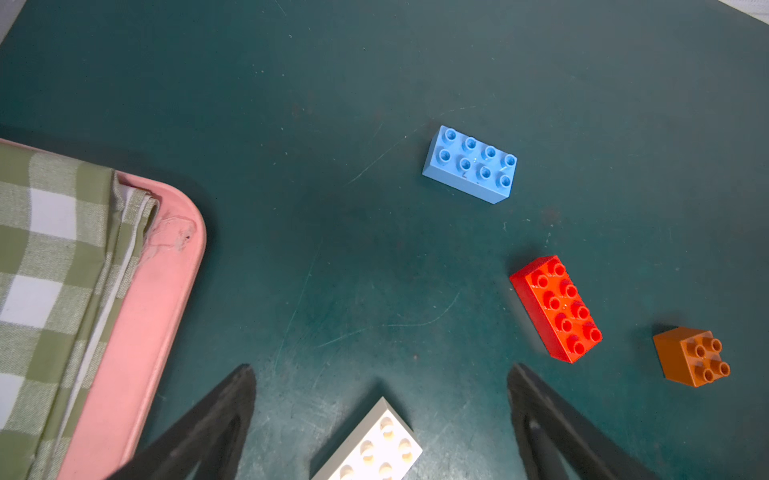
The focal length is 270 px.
If the arm picks up the long blue brick at (x=466, y=164) and sets it down on the orange block at (x=687, y=347), is its sideways motion in the image leftward?
(a) no
(b) yes
Answer: a
If x increases rightward in the image, is the image x of the orange block at (x=687, y=347) minus the image x of the long blue brick at (x=466, y=164) negative or positive?
(a) negative
(b) positive
Answer: b
Treating the picture as a map oriented with north at the top, which is further south: the long blue brick at (x=466, y=164) or the orange block at (x=687, y=347)?
(a) the long blue brick
(b) the orange block
Answer: b
